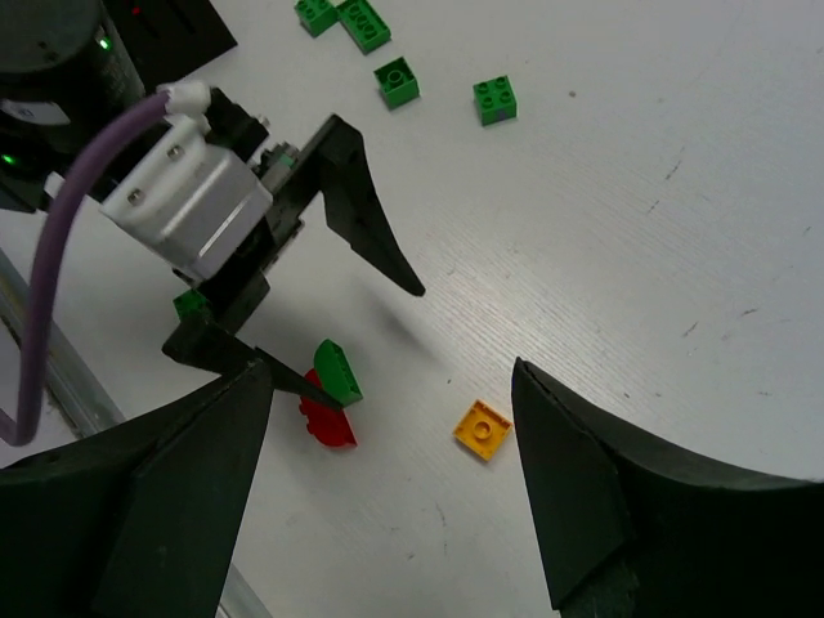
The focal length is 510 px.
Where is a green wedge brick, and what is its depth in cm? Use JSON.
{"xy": [339, 383], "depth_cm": 37.9}
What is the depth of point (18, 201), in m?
0.251
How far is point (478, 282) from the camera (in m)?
0.414
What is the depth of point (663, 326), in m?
0.378
